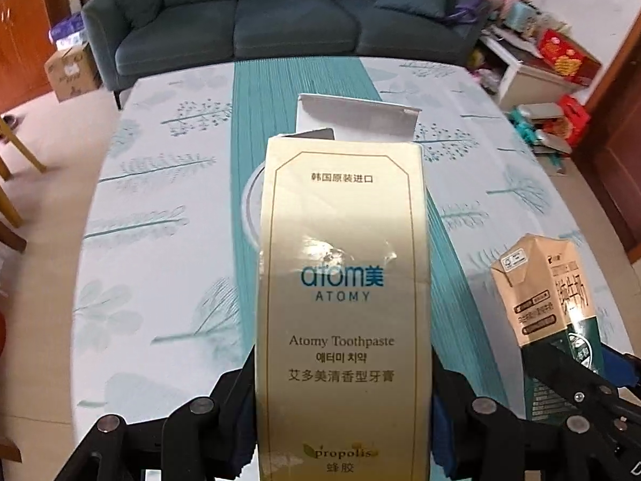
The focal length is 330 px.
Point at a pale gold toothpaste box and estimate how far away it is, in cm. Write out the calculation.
Position in the image: (345, 314)
Edges: (257, 318), (430, 323)
Size in pixels = sqrt((430 - 257)**2 + (323 - 318)**2) = 173 px
Real size ~ 5.2 cm
Distance = focal length * real size / size in pixels = 330 * 5.2 / 173 = 9.9 cm
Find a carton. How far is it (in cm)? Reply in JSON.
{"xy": [549, 308], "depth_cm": 17.4}
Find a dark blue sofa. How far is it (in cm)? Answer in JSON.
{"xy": [268, 2], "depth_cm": 150.9}
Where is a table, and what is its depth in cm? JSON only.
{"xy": [155, 249], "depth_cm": 32.1}
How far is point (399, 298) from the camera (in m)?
0.096
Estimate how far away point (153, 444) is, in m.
0.064
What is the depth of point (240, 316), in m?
0.306
